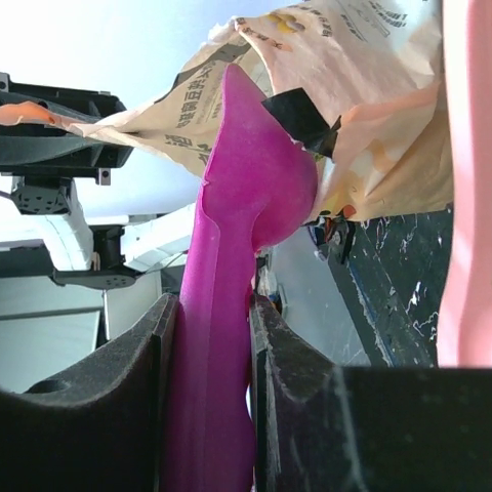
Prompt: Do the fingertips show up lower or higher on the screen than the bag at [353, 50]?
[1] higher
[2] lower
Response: 2

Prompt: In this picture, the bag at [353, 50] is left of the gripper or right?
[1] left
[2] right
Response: 2

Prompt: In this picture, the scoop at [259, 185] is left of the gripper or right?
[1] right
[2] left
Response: 1

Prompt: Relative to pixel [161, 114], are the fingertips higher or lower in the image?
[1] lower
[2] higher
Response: 1

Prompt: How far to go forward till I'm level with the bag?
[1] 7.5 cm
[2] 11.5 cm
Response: 2

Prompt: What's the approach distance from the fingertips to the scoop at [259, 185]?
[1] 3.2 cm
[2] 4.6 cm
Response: 2

